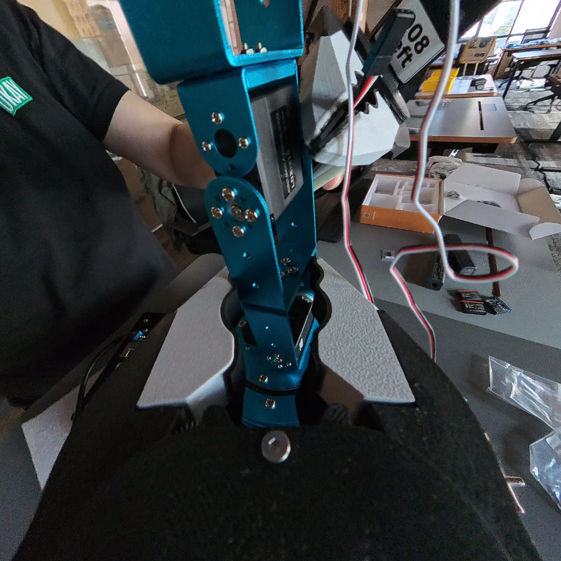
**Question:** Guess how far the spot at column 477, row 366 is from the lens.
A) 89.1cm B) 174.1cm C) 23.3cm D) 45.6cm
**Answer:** C)

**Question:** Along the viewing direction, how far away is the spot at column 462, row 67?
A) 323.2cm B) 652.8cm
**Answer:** A)

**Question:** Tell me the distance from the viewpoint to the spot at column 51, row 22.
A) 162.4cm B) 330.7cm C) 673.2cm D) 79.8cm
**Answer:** A)

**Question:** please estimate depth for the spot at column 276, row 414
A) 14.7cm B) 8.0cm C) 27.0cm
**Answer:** A)

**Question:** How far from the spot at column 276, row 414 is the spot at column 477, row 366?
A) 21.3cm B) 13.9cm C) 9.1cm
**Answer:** A)

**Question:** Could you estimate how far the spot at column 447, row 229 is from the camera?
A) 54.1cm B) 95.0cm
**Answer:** B)

